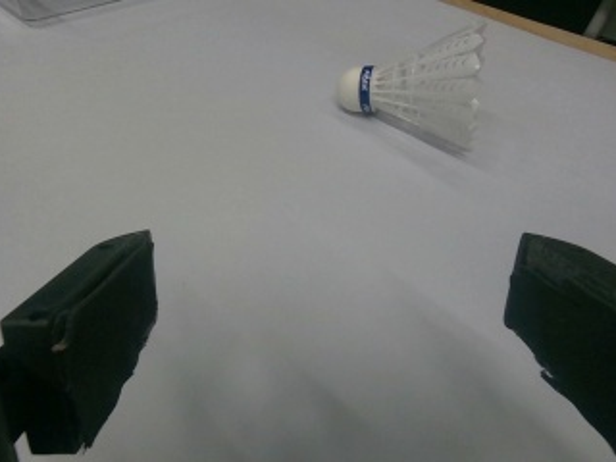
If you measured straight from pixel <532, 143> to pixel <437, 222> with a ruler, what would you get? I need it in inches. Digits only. 3.8
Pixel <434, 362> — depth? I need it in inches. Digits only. 5.9
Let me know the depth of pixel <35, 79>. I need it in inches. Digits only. 9.8
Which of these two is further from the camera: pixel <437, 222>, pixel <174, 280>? pixel <437, 222>
